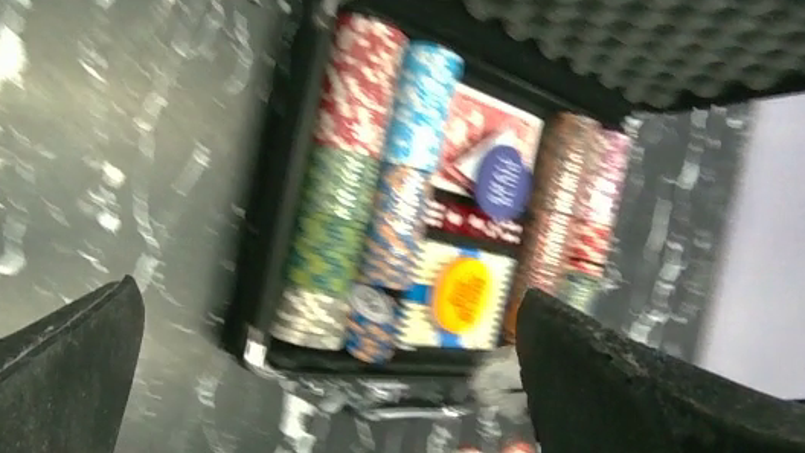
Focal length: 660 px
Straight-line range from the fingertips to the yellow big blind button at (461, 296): 28.1 centimetres.
